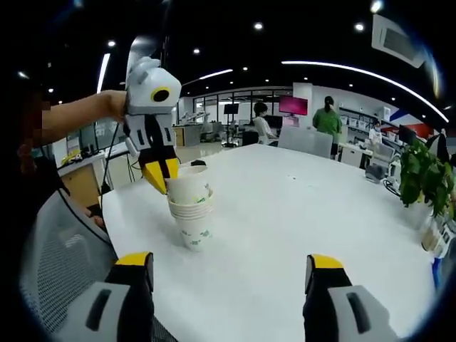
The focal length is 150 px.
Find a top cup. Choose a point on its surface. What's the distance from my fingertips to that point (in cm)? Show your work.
Where the fingertips would meet: pixel (240, 244), depth ≈ 12.8 cm
Top cup: pixel (189, 189), depth ≈ 19.2 cm
Forward = object depth − fingertip depth = 19.2 − 12.8 = 6.4 cm
Right of the fingertips ≈ -6.3 cm
Down from the fingertips ≈ -4.8 cm
Distance = √(forward² + right² + down²) = √(6.4² + (-6.3)² + (-4.8)²) = 10.2 cm
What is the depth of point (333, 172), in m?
0.648
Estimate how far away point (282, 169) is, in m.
0.666
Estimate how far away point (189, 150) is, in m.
4.240
